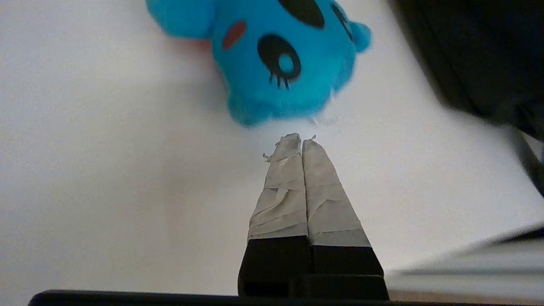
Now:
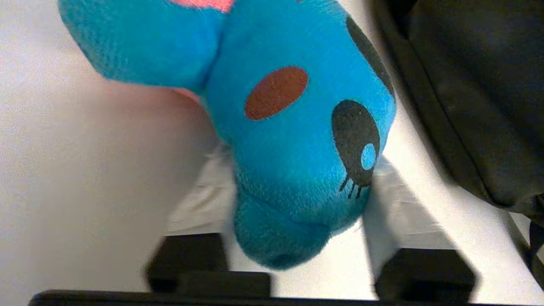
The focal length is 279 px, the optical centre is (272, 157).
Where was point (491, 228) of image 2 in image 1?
[489, 145]
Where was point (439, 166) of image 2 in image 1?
[436, 93]
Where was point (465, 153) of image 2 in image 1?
[454, 76]
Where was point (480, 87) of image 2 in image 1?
[471, 17]
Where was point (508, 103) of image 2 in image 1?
[495, 28]
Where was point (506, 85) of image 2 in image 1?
[496, 12]
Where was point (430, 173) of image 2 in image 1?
[425, 97]
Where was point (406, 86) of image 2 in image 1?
[411, 29]
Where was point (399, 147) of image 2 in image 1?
[395, 76]
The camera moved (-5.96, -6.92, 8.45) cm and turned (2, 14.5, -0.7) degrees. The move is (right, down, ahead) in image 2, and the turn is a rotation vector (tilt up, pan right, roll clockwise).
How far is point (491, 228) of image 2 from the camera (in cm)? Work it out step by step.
In image 1: (489, 145)
Lens distortion: small
Corrected for the turn = (489, 145) rotated by (-2, -14.5, 0.7) degrees = (393, 158)
Parallax in x = 393 - 491 = -98 px
Pixels from centre = 393 - 272 = 121 px
Depth = (focal length * move right - pixels from centre * move ahead) / parallax = (279 * (-5.96) - 121 * 8.45) / (-98) = (-1662.84 - 1022.45) / (-98) = -2685.29 / (-98) = 27.4 cm
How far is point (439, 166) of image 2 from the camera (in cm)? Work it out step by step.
In image 1: (436, 93)
Lens distortion: small
Corrected for the turn = (436, 93) rotated by (-2, -14.5, 0.7) degrees = (352, 111)
Parallax in x = 352 - 439 = -87 px
Pixels from centre = 352 - 272 = 80 px
Depth = (focal length * move right - pixels from centre * move ahead) / parallax = (279 * (-5.96) - 80 * 8.45) / (-87) = (-1662.84 - 676) / (-87) = -2338.84 / (-87) = 26.9 cm
